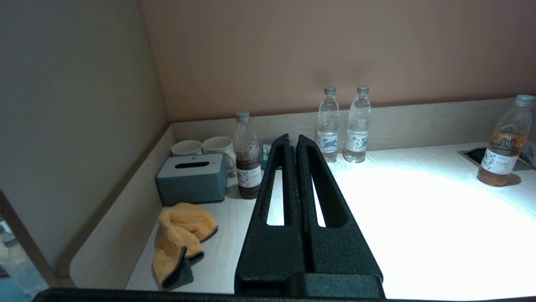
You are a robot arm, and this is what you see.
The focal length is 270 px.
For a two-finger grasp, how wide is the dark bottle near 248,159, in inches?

2.3 inches

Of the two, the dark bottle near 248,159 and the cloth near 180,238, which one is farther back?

the dark bottle

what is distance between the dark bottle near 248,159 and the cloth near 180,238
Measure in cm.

23.8 centimetres

